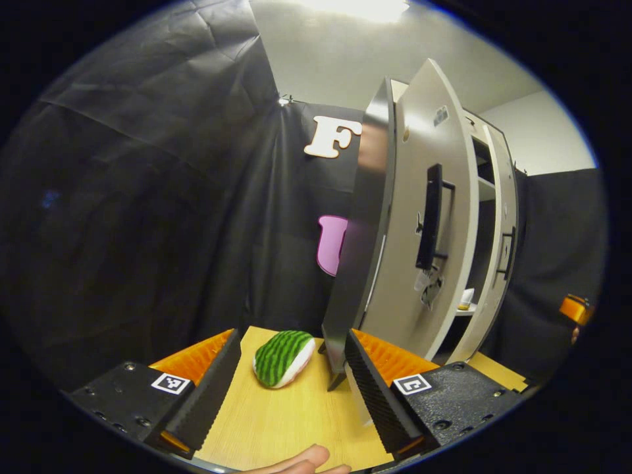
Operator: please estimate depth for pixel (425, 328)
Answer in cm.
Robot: 21.8
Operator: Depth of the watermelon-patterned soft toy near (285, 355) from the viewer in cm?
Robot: 46.0
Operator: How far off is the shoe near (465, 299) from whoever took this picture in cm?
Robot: 49.0
